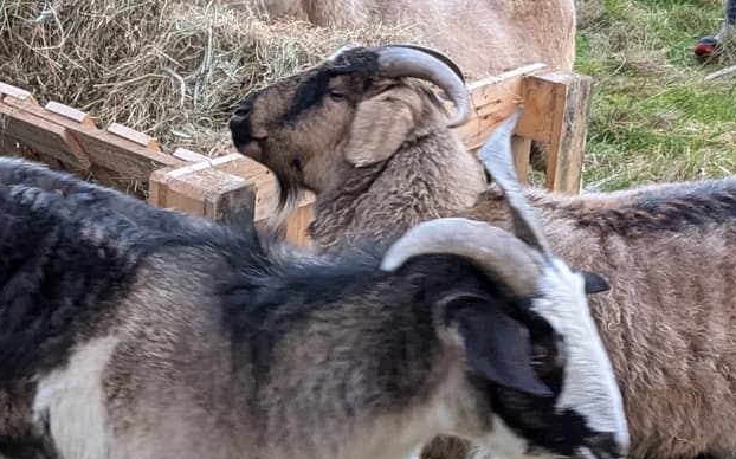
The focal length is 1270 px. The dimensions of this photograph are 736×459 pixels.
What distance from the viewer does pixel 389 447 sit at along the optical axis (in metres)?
2.42

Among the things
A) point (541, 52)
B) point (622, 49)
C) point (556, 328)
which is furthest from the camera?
point (622, 49)

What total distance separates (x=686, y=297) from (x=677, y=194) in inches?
11.9

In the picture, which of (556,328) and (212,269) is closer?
(556,328)

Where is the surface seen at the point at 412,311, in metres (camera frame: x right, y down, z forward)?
(0.08, 0.15, 2.35)

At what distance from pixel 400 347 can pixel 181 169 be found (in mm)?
993

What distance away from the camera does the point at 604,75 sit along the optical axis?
23.0ft

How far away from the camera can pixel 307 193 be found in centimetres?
352

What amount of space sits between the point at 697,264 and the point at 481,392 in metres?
0.97

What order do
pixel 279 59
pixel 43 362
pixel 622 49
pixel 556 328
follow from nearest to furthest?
pixel 556 328 < pixel 43 362 < pixel 279 59 < pixel 622 49

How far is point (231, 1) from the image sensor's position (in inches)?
190

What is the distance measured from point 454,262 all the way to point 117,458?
0.79m

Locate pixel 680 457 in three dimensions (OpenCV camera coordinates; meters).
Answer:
(0.75, 0.55, 3.11)

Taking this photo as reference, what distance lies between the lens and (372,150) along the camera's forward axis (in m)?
3.27

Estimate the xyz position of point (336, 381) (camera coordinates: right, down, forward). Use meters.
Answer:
(-0.06, 0.29, 2.41)

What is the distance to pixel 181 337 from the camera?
253 cm

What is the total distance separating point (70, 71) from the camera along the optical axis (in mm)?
3961

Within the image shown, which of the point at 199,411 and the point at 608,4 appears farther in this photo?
the point at 608,4

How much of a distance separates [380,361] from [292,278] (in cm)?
28

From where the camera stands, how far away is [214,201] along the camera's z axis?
3.00 metres

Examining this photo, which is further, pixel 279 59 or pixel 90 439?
pixel 279 59

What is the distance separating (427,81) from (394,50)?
0.12 metres

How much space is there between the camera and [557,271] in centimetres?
225
